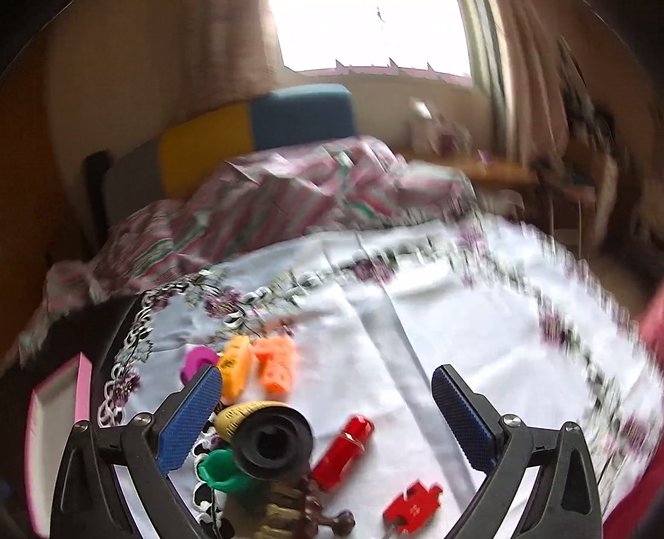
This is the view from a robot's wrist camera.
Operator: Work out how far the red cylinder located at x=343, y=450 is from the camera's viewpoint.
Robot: Approx. 173 mm.
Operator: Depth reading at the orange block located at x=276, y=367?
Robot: Approx. 248 mm.
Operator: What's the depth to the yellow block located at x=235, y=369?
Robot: Approx. 243 mm.
